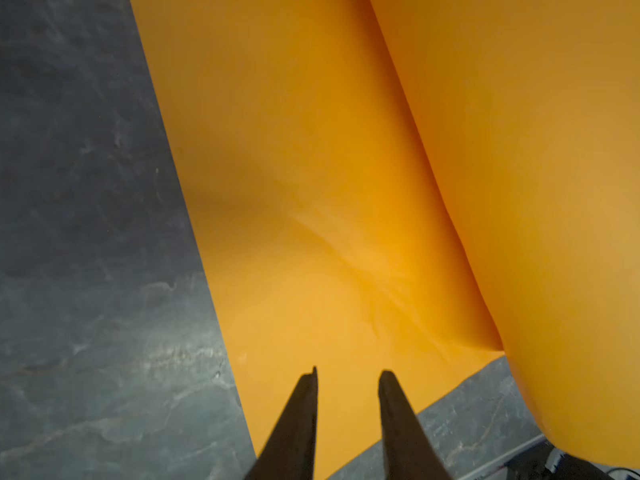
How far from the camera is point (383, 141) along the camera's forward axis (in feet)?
0.64

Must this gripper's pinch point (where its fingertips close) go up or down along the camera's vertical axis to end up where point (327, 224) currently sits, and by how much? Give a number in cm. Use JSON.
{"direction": "up", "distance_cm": 6.0}

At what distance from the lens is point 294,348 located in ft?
0.62

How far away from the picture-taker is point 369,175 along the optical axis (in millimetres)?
194

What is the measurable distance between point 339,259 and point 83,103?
155mm

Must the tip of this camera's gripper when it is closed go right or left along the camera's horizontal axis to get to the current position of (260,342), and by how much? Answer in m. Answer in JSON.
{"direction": "left", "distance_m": 0.045}

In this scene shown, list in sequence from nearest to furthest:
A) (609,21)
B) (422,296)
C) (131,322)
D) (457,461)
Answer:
1. (609,21)
2. (131,322)
3. (422,296)
4. (457,461)

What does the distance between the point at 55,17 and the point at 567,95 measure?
21.6cm

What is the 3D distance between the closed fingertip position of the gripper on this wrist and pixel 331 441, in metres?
0.15

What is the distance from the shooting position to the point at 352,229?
195 mm

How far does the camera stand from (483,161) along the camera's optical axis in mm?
129

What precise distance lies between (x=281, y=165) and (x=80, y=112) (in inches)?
3.75

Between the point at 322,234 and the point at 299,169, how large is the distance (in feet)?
0.14

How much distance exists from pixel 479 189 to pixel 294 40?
0.14 meters

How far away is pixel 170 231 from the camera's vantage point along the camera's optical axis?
0.503ft

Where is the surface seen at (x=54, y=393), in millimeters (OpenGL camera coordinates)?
(-128, -70, -144)

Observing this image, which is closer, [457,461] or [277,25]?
[277,25]

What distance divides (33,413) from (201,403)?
0.07 meters

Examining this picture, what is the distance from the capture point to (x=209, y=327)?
0.17m

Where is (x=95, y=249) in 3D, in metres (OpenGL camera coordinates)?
(-0.110, -0.004, -0.143)

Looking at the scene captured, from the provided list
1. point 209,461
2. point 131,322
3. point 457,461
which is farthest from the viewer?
point 457,461

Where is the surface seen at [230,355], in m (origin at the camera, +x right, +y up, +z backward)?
(-0.054, -0.067, -0.174)

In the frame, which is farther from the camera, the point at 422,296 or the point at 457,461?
the point at 457,461

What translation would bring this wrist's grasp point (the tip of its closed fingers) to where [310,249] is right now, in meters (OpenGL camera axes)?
(-0.012, 0.043, -0.090)

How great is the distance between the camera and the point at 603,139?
93 mm

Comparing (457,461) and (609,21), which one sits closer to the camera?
(609,21)

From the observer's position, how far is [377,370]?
0.720ft
